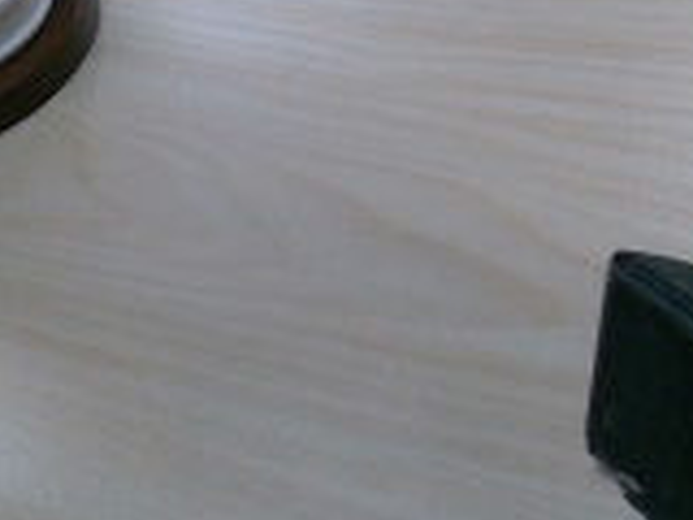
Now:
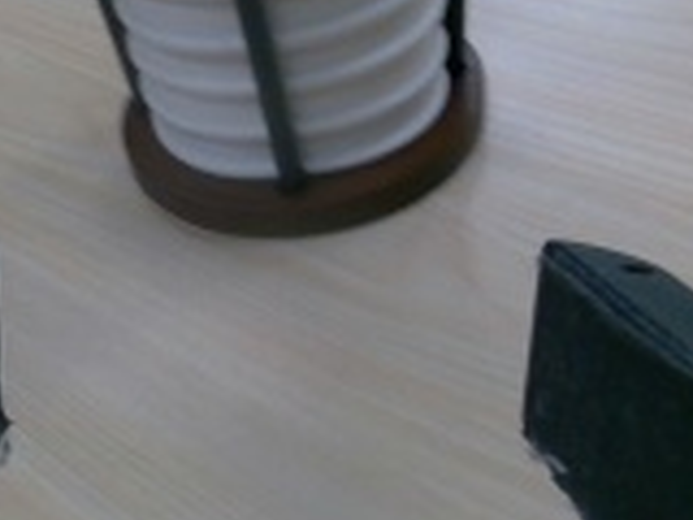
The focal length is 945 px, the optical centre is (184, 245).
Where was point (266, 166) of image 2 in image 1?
out of view
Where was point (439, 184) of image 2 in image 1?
[59, 89]
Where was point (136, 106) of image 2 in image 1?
out of view
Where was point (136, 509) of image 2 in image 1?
out of view
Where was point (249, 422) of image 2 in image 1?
out of view
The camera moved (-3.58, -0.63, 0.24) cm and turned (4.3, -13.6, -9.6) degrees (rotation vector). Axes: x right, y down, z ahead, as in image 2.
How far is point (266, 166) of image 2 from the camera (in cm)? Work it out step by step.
Match in image 1: out of view, so can't triangulate
Depth ≈ 24.5 cm
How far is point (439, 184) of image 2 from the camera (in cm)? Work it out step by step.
Match in image 1: (59, 89)
Lens distortion: small
With the camera's turn undone = (59, 89) rotated by (-4.3, 13.6, 9.6) degrees = (305, 161)
Shift in x = 305 − 439 = -134 px
Pixels from centre = 305 − 184 = 121 px
Depth = (focal length × move right − pixels from centre × move ahead) ÷ shift = (945 × (-3.58) − 121 × 0.24) ÷ (-134) = (-3383.1 − 29.04) ÷ (-134) = -3412.14 ÷ (-134) = 25.5 cm
